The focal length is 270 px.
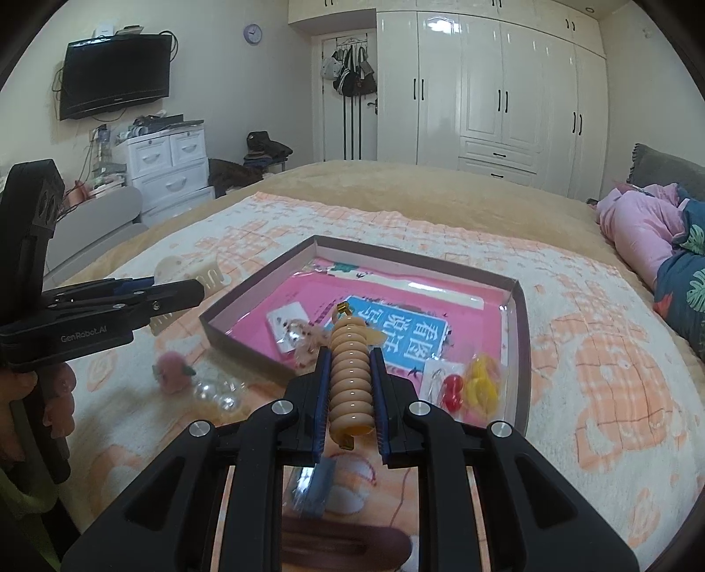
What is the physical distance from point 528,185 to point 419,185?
188.5 cm

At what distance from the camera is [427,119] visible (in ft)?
6.890

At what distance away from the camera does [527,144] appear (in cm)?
183.0

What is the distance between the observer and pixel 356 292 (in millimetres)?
344

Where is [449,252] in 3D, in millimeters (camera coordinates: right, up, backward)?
(166, 62, -430)

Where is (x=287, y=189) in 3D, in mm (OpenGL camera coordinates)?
(-203, 329, -832)

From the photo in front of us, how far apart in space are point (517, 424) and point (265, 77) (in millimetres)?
2977

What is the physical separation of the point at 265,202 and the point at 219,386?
61.9 centimetres

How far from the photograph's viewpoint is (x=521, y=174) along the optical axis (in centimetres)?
200.1

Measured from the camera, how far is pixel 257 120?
2.112m

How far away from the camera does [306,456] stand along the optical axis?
6.1 cm

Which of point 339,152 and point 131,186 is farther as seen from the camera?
point 339,152

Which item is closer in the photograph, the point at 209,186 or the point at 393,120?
the point at 209,186

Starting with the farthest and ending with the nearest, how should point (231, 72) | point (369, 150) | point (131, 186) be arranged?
1. point (369, 150)
2. point (231, 72)
3. point (131, 186)

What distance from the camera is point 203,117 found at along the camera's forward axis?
1.543 m

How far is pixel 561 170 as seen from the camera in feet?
5.861

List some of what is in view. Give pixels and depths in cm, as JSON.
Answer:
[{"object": "shallow brown-rimmed cardboard box", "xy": [522, 317], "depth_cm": 25.1}, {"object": "white wardrobe", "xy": [484, 87], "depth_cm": 171.2}, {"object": "ribbed beige hair barrette", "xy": [350, 374], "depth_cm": 10.0}, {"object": "pink peach-shaped ornament", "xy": [172, 374], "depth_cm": 19.1}]

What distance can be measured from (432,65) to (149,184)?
8.134 ft
